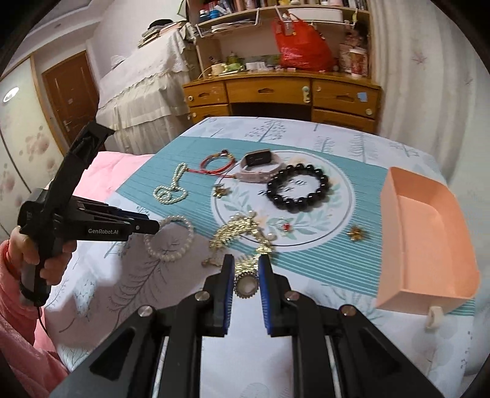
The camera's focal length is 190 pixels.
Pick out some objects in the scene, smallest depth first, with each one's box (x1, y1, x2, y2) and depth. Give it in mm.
- red gem ring: [279, 218, 293, 236], 201 mm
- white pearl bracelet: [143, 216, 194, 262], 202 mm
- black bead bracelet: [266, 163, 329, 212], 216 mm
- pearl necklace: [153, 163, 188, 205], 289 mm
- red string bracelet: [187, 149, 236, 178], 332 mm
- wooden desk: [183, 72, 381, 134], 700 mm

